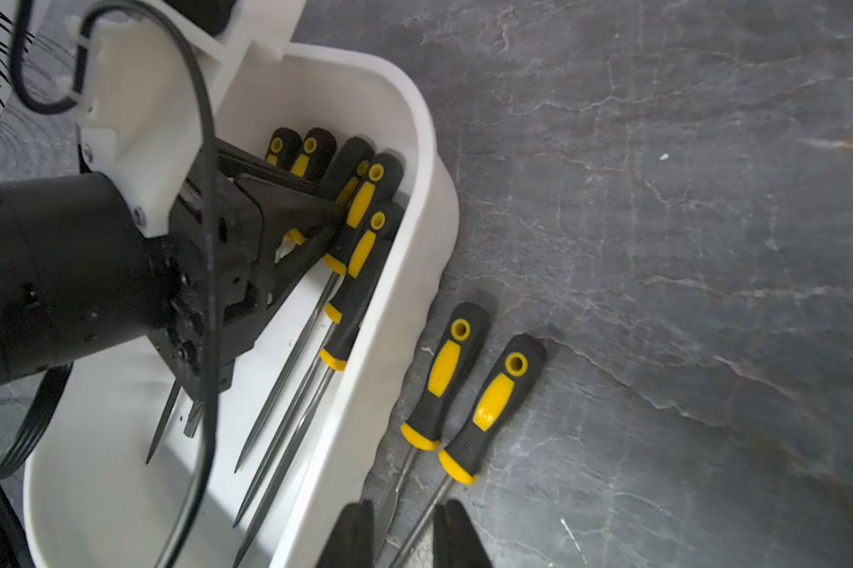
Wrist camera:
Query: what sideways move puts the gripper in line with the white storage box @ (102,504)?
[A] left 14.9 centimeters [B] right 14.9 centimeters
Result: A
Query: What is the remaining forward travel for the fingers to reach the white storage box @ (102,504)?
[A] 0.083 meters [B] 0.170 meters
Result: A
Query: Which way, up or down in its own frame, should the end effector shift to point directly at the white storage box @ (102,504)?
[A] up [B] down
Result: B
